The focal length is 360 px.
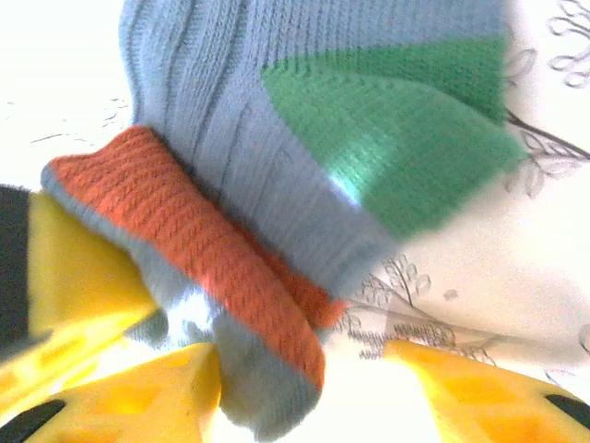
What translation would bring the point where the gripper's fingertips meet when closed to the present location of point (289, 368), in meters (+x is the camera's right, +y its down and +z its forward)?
(-0.003, -0.003, -0.013)

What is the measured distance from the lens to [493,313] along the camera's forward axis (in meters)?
0.084

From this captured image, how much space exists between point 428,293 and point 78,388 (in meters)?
0.079

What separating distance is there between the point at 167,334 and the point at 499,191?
9.2cm

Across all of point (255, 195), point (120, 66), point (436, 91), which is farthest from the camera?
point (120, 66)

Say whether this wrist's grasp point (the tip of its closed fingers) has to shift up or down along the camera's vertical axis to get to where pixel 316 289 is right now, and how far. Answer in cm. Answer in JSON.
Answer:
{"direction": "up", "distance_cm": 1.8}

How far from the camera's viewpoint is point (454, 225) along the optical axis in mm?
83

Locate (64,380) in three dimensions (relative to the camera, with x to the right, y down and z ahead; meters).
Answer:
(-0.061, 0.042, 0.094)

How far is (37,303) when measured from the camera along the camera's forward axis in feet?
0.229

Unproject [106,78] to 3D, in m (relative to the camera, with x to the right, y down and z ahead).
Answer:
(-0.062, -0.046, 0.115)

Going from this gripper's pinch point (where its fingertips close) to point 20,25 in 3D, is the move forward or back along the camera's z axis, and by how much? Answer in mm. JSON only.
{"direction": "forward", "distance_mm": 32}

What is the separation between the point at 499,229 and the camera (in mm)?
80

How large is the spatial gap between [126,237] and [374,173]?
0.059m

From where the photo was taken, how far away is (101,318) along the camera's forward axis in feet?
0.268

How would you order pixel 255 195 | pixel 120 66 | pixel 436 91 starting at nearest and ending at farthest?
pixel 436 91
pixel 255 195
pixel 120 66

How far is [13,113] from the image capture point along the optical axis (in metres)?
0.138

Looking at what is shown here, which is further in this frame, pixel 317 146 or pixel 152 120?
pixel 152 120

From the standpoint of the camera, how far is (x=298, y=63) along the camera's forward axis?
8.0 cm

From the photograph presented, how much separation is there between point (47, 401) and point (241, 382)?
0.128 ft

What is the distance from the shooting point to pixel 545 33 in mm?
69

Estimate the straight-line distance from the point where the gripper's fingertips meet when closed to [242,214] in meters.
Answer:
0.040

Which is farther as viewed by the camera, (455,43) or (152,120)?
(152,120)

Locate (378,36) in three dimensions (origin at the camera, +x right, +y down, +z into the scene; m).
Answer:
(0.017, -0.039, 0.075)

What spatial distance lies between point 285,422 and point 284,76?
0.081 m

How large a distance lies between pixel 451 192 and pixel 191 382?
0.063m

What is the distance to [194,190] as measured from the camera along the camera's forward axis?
9.4 cm
